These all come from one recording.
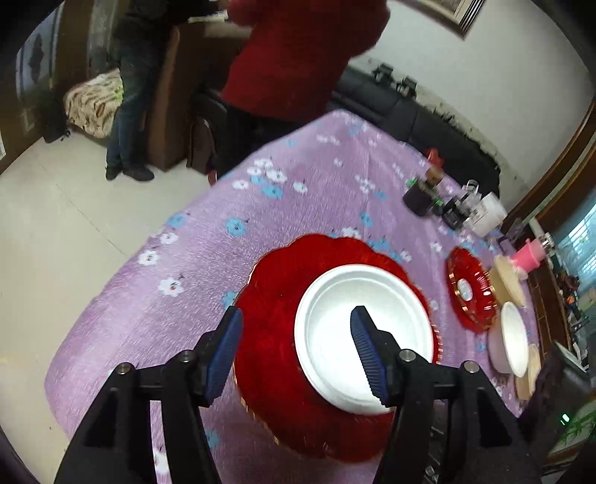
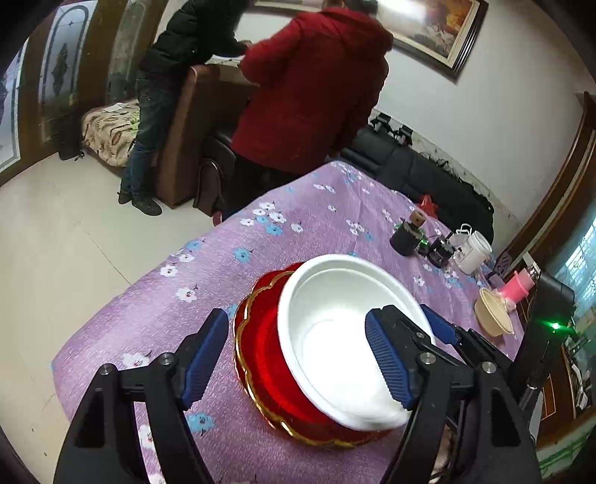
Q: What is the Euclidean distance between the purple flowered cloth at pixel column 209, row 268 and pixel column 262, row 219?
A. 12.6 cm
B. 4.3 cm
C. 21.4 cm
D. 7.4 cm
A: A
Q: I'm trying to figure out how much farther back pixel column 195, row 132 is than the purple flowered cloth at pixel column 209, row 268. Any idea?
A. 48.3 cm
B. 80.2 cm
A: B
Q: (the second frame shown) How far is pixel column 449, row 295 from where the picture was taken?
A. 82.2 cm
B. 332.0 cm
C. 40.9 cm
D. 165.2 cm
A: C
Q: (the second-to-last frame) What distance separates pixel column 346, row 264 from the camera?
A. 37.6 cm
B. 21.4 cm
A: B
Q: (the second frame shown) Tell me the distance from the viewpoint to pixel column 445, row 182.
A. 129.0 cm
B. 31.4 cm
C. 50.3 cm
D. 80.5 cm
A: A
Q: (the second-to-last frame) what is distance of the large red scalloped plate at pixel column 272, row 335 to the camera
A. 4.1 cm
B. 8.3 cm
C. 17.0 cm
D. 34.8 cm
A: C
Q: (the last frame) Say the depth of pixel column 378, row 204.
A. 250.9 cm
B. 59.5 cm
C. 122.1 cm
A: B
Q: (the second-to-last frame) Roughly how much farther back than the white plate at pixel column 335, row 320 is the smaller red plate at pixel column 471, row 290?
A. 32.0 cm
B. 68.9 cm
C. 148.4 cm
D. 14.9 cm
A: D
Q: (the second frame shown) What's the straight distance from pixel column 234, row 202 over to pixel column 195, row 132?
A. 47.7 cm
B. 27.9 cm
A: A
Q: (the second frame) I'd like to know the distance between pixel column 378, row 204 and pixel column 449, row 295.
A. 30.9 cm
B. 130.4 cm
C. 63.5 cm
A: A
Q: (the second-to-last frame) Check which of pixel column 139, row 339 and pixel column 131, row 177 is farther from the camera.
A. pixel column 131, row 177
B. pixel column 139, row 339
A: A
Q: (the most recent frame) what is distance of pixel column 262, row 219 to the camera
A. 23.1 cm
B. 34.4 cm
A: B
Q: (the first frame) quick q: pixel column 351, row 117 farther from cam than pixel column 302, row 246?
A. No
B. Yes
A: B
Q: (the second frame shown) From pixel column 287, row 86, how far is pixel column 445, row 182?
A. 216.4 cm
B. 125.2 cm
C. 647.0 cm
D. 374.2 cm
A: B
